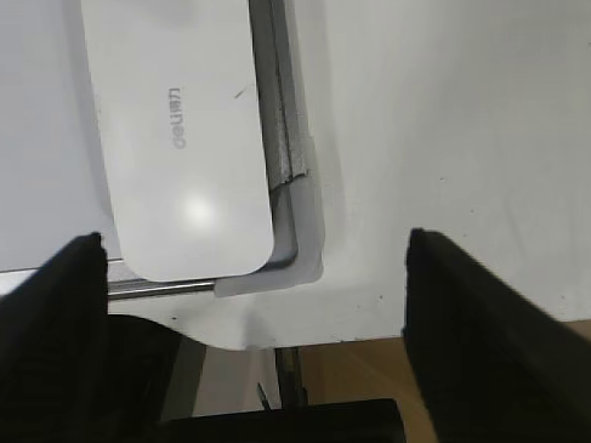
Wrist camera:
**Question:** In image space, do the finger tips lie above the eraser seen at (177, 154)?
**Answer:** No.

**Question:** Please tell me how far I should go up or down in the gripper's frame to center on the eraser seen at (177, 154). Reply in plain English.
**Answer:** Move 0.023 m down.

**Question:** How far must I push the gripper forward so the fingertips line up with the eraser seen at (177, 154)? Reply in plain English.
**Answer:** Still 0.105 m.

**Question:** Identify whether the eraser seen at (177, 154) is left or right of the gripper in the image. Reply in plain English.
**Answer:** Left.

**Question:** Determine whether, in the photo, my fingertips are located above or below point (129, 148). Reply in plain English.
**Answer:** In the photo, the fingertips are below point (129, 148).

